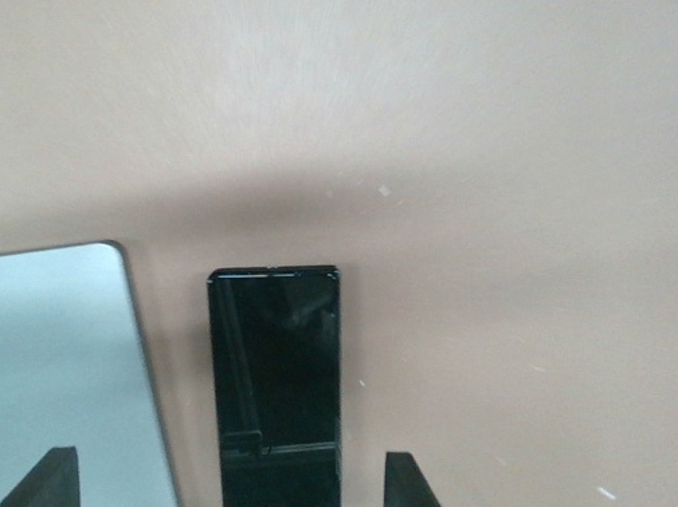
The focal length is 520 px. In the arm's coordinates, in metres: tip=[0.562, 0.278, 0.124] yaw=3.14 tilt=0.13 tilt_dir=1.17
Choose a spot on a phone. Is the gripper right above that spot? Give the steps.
Phone: pixel (273, 315)
Spot straight below the gripper: (260, 332)
Gap right in the image ≈ 0.007 m
Gap up in the image ≈ 0.010 m
Image right, in the arm's axes = (cos(yaw), sin(yaw)) = (cos(3.14), sin(3.14)) = (-1.000, 0.002)
Image up, in the arm's axes = (-sin(yaw), cos(yaw)) = (-0.002, -1.000)
Move = gap right × image right + gap up × image up = 0.007 × (-1.000, 0.002) + 0.010 × (-0.002, -1.000) = (-0.007, -0.010) m
Target = tip + move = (0.562, 0.278) + (-0.007, -0.010) = (0.555, 0.268) m
Distance to move = √((-0.007)² + (-0.010)²) = 0.012 m
Lined up (within 0.02 m)? 0.012 < 0.02, so yes
